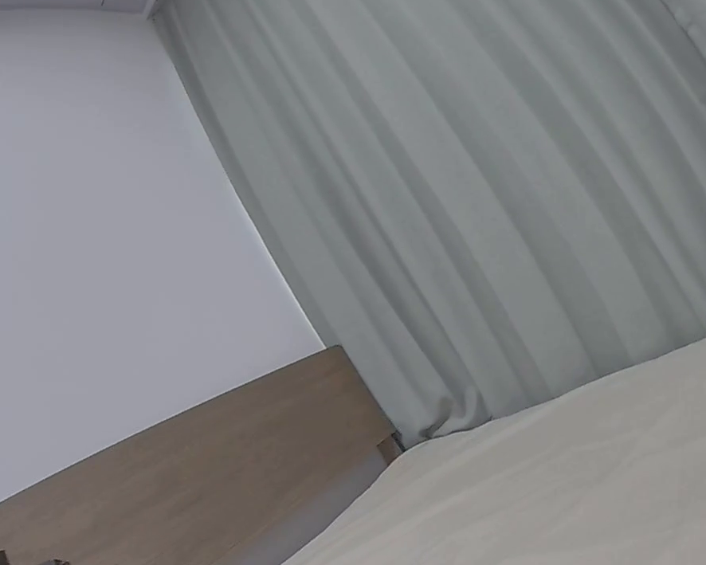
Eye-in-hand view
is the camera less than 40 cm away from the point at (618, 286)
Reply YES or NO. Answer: NO
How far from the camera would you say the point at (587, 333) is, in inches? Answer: 38.6 in
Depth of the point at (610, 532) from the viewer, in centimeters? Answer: 34.5 cm
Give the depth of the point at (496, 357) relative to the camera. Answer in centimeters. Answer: 118.9 cm
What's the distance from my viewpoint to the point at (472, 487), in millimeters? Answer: 739 mm
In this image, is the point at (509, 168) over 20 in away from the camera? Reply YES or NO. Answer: YES
